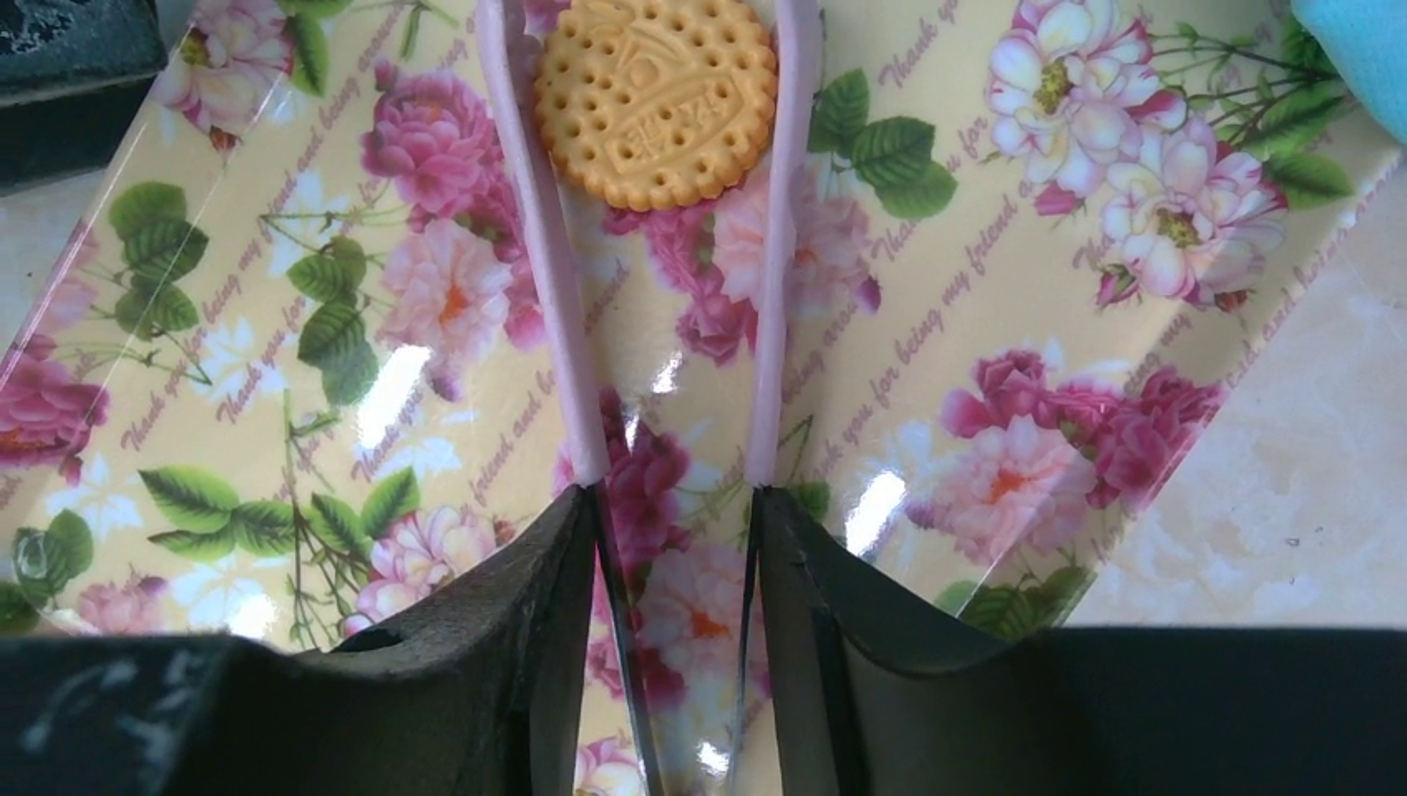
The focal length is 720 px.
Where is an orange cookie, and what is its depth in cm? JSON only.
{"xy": [657, 70], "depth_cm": 14.2}
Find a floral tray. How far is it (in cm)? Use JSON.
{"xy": [1100, 165], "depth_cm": 14.4}
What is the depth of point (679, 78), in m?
0.141
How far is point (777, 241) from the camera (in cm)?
14.4
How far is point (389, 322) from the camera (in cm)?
15.8
